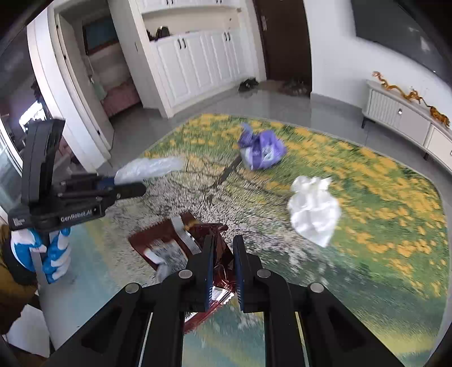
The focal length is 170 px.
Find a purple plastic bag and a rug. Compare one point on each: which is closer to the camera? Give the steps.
Purple plastic bag: at (262, 150), depth: about 21.1 cm
Rug: at (367, 225), depth: about 14.5 cm
Comparison: 14.5 < 21.1
Answer: rug
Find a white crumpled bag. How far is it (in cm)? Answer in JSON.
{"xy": [313, 210], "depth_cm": 15.5}
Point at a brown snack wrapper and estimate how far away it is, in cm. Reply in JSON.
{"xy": [175, 242], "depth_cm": 14.6}
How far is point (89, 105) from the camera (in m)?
1.198
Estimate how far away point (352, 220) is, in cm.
15.4
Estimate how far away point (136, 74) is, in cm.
161.4
